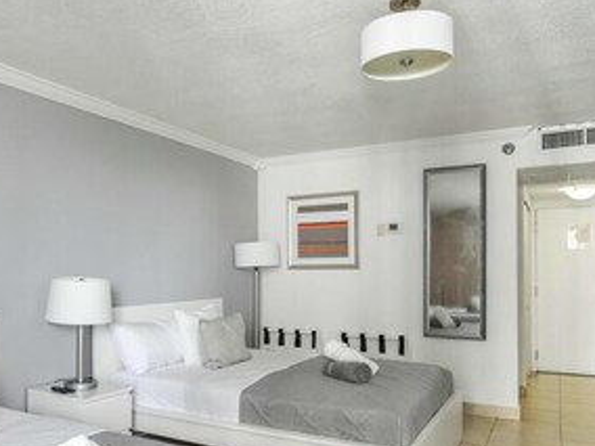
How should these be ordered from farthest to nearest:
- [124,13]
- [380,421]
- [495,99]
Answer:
[495,99] → [380,421] → [124,13]

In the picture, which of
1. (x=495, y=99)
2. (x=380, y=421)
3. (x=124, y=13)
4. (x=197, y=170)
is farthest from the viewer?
(x=197, y=170)

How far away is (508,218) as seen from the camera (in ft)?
16.9

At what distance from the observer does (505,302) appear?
5120mm

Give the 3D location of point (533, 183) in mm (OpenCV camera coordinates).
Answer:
(2224, -368, 5946)

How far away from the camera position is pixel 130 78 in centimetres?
338

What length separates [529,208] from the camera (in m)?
7.01

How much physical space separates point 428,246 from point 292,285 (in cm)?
146

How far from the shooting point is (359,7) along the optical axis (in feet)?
8.74

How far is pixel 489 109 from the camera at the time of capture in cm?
449

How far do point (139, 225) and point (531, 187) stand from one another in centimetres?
432

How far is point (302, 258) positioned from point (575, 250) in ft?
11.5

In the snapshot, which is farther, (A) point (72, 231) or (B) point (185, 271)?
(B) point (185, 271)

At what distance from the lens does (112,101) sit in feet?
12.5

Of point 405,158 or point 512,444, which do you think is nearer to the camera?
point 512,444

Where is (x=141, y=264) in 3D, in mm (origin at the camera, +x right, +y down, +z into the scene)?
(-1240, 331, 4204)

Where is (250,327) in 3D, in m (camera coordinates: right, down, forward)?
(-0.54, 1.12, 5.87)

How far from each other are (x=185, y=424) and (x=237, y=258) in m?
2.27

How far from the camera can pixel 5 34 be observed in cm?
265

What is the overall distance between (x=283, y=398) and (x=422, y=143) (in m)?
3.10

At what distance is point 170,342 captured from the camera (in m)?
3.97

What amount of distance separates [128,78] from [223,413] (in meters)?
2.14

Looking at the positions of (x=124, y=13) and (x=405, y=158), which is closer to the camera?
(x=124, y=13)
